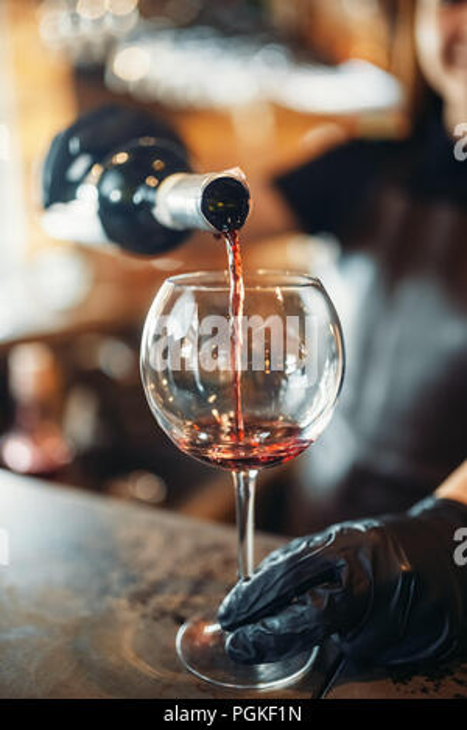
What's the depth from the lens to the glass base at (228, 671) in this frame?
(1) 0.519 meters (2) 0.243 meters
1
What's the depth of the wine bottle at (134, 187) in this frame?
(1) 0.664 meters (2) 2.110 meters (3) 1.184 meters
1
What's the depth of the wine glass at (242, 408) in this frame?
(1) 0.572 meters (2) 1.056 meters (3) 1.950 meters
1
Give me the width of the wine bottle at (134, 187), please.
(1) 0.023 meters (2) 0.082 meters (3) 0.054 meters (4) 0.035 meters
2
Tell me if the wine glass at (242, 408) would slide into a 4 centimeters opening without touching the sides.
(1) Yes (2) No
2
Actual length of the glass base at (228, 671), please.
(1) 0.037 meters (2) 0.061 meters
2
